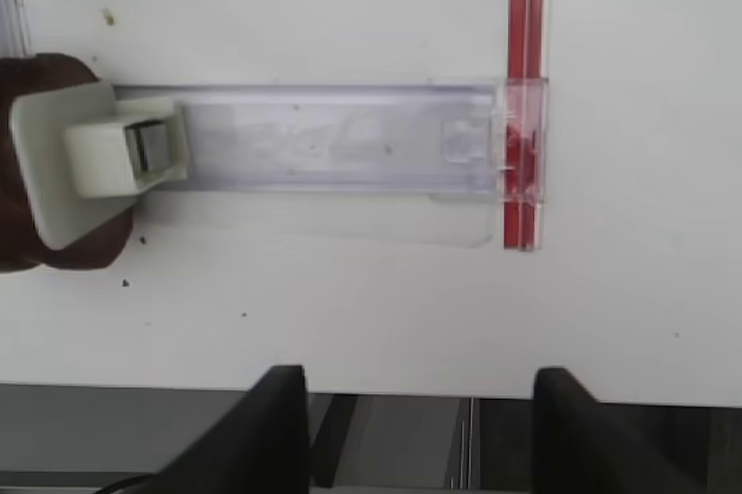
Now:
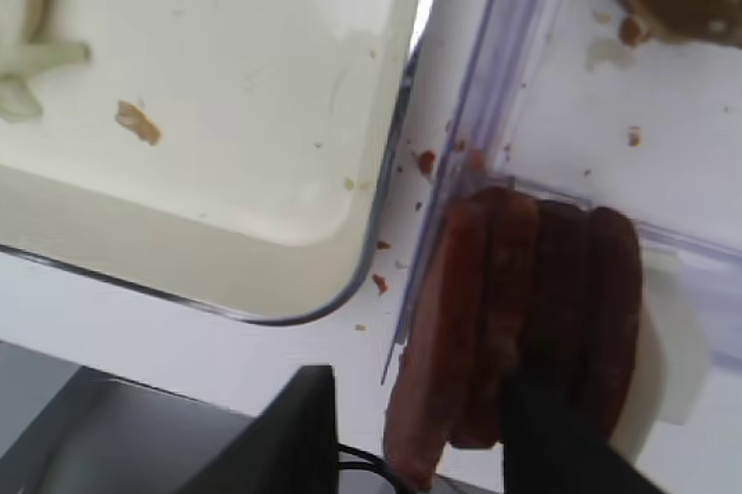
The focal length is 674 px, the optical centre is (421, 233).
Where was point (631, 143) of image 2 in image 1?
[109, 23]
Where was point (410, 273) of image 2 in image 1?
hidden
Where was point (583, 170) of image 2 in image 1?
[90, 57]
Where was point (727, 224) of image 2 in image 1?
[209, 67]
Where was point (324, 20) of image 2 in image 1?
out of view
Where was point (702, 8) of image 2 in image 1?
out of view
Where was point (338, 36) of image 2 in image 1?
out of view
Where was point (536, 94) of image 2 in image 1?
[31, 8]
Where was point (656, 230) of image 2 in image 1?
[161, 87]
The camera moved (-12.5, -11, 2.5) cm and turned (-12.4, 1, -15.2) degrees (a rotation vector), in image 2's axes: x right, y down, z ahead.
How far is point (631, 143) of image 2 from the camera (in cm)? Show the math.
Same point in image 1: (109, 23)
Lens distortion: small
Without the rotation = (109, 23) rotated by (12.4, -1, 15.2) degrees = (153, -242)
Shift in x = 153 − 631 = -478 px
Pixels from centre = 153 − 421 = -268 px
Depth = (focal length × move right − pixels from centre × move ahead) ÷ shift = (674 × (-12.5) − (-268) × 2.5) ÷ (-478) = (-8425 − (-670)) ÷ (-478) = -7755 ÷ (-478) = 16.2 cm
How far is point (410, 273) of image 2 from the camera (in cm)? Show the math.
Same point in image 1: hidden, so can't triangulate
Estimated depth ≈ 19.2 cm
